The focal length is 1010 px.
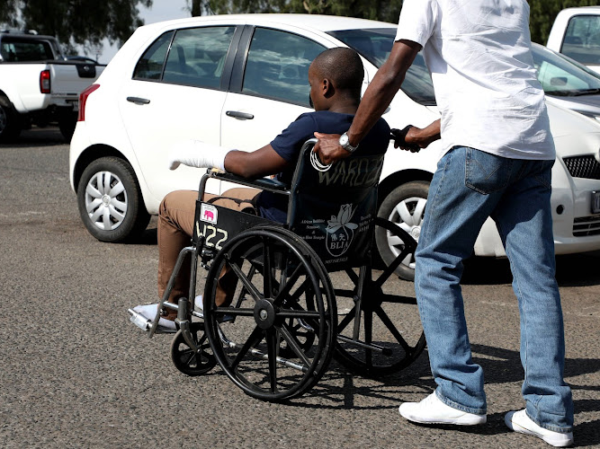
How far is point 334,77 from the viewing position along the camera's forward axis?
12.9 ft

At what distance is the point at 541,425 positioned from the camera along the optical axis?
354 cm

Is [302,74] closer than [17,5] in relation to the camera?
Yes

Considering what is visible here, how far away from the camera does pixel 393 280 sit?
249 inches

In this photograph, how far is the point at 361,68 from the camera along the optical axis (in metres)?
3.96

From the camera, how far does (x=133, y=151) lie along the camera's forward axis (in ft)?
23.4

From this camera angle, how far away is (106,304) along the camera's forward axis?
5567 millimetres

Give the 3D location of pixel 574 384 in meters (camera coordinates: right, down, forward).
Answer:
(1.17, 0.69, 4.28)

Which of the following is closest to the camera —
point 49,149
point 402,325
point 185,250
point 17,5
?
point 185,250

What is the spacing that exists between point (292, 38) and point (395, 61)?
3.29m

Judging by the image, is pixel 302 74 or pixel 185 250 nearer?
pixel 185 250

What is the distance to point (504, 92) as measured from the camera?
135 inches

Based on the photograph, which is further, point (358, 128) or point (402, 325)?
point (402, 325)

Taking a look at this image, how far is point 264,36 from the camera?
676cm

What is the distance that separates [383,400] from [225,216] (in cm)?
97

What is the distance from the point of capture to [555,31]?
1088cm

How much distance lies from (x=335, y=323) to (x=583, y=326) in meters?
2.13

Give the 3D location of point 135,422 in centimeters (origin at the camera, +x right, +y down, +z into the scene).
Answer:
(-61, 73, 373)

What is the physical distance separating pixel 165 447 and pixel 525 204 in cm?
153

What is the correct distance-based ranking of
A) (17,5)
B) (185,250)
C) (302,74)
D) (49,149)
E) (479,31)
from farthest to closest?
(17,5) → (49,149) → (302,74) → (185,250) → (479,31)

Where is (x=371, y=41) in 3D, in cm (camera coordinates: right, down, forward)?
(48, -122, 672)

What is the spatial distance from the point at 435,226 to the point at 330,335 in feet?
1.81

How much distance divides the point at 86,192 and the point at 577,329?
3836 millimetres
